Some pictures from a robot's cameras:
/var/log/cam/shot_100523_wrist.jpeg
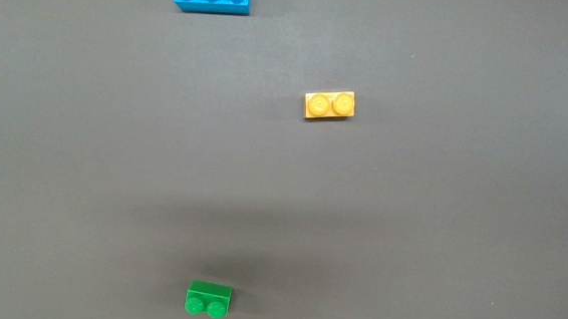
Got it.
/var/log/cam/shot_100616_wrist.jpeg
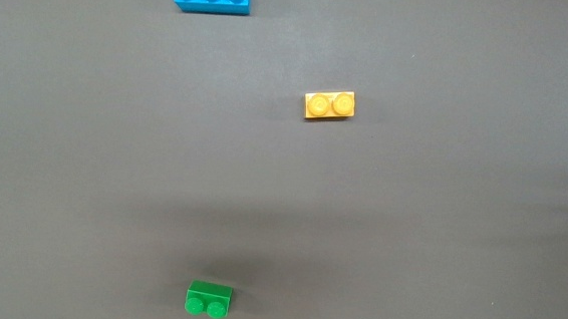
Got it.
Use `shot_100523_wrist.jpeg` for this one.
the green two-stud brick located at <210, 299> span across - 1.8 inches
